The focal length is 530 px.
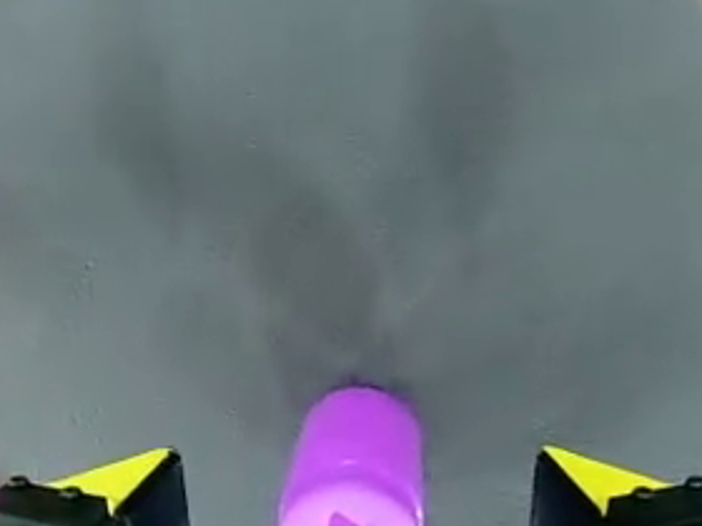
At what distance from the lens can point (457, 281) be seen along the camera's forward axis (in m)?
0.148

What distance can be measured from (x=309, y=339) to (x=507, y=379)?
0.059 meters

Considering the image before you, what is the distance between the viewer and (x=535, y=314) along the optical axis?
0.480 ft

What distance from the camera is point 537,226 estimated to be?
0.472 ft

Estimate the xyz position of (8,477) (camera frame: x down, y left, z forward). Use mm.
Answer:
(85, 139, 169)

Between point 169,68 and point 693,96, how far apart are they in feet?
0.536

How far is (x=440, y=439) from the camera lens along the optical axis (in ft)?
0.499

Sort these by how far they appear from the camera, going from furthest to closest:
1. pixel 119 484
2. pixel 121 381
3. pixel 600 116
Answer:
pixel 121 381, pixel 600 116, pixel 119 484

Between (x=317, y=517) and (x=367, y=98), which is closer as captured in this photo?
(x=317, y=517)

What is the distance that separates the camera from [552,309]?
14.6 cm

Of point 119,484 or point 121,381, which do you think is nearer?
point 119,484

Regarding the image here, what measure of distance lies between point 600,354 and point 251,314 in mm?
105

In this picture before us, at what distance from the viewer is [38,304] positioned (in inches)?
6.33

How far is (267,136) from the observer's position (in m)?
0.149

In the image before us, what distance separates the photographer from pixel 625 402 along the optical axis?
14.6cm

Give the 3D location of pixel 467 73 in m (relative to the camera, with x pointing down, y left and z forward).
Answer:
(-0.054, -0.033, 0.142)

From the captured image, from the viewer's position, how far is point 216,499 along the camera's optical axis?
0.161 metres

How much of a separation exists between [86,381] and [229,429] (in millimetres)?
53

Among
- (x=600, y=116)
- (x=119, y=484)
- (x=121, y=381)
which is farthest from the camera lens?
(x=121, y=381)

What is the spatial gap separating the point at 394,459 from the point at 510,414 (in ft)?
0.165

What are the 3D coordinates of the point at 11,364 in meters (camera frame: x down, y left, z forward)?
(0.036, 0.125, 0.164)

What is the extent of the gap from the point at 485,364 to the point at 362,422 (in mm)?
42
